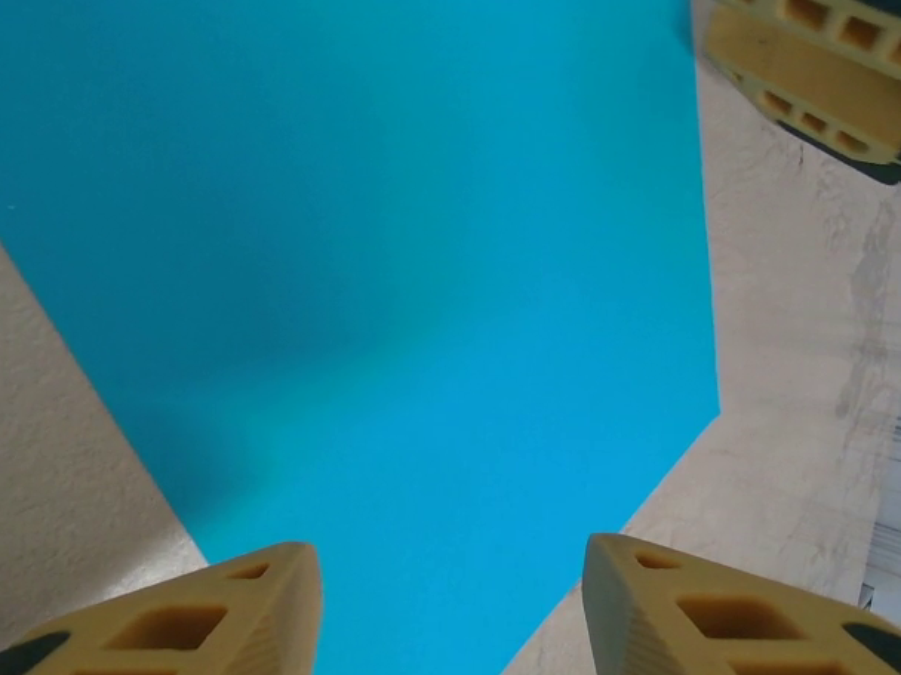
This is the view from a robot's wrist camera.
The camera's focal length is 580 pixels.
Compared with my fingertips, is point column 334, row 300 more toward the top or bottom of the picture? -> top
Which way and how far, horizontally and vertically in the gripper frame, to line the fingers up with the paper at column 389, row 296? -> 0.5 inches left, 1.1 inches up
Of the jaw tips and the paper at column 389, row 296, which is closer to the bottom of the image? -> the jaw tips
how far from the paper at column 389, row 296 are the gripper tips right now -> 2.2 inches
